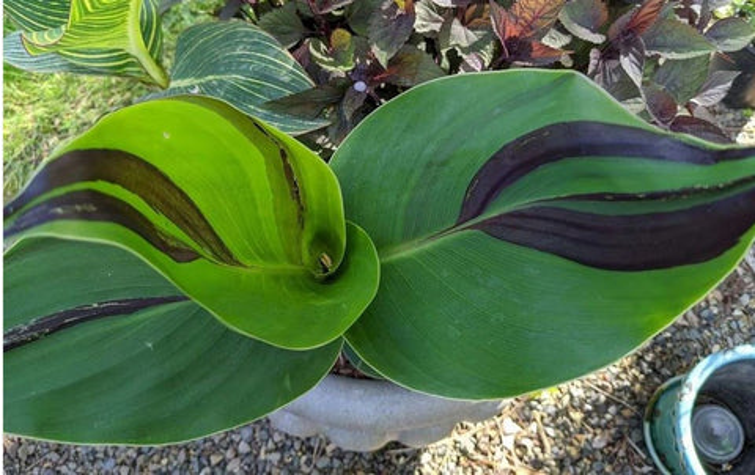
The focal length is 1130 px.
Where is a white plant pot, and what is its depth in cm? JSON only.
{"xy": [376, 412], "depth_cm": 141.9}
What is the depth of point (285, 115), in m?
1.335
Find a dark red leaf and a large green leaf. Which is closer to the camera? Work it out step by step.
Dark red leaf: pixel (699, 129), depth ≈ 137.6 cm
Large green leaf: pixel (213, 214), depth ≈ 105.7 cm
Compare the depths: 105.7 < 137.6
Closer to the camera: large green leaf
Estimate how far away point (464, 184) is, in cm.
112.9
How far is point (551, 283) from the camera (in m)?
1.086
